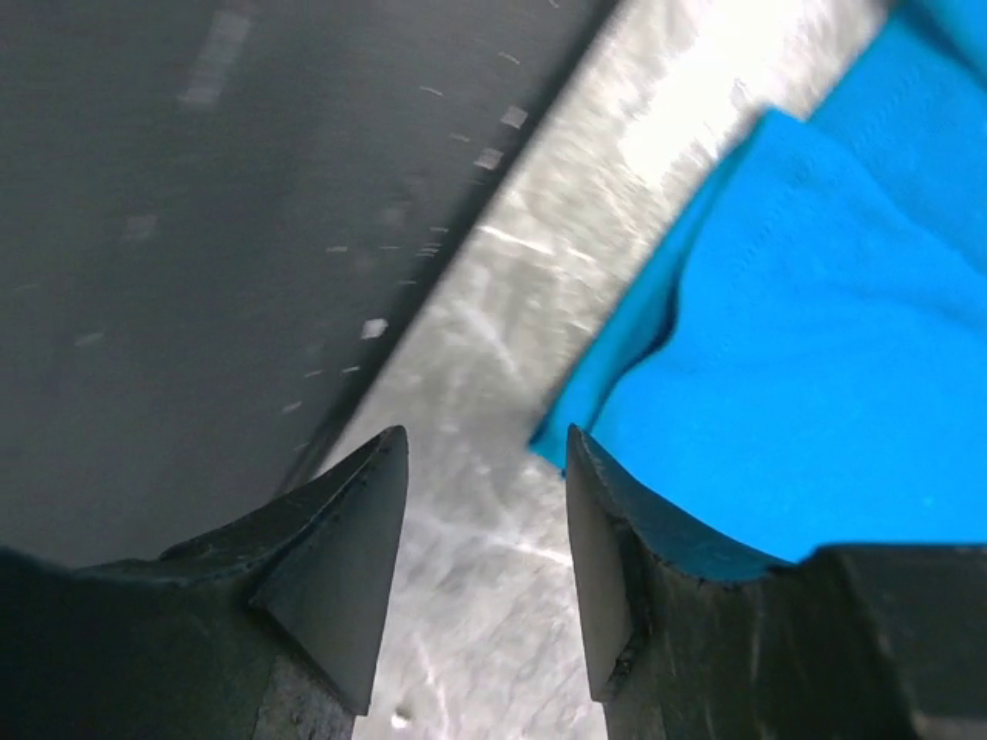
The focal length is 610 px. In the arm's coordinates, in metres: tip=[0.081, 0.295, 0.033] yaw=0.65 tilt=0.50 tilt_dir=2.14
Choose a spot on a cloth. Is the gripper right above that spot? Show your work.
Cloth: at (787, 373)
Spot straight below the gripper: (483, 401)
Gap right in the picture ≈ 0.082 m
Gap up in the picture ≈ 0.009 m
Picture right, in the arm's axes = (cos(yaw), sin(yaw)) = (cos(0.65), sin(0.65)) = (0.796, 0.605)
Picture up, in the arm's axes = (-sin(yaw), cos(yaw)) = (-0.605, 0.796)
Move = gap right × picture right + gap up × picture up = 0.082 × (0.796, 0.605) + 0.009 × (-0.605, 0.796) = (0.060, 0.057) m
New position = tip + move = (0.081, 0.295) + (0.060, 0.057) = (0.141, 0.352) m
Length of the move = √(0.060² + 0.057²) = 0.083 m
Lined up (within 0.02 m)? 0.083 ≥ 0.02, so no
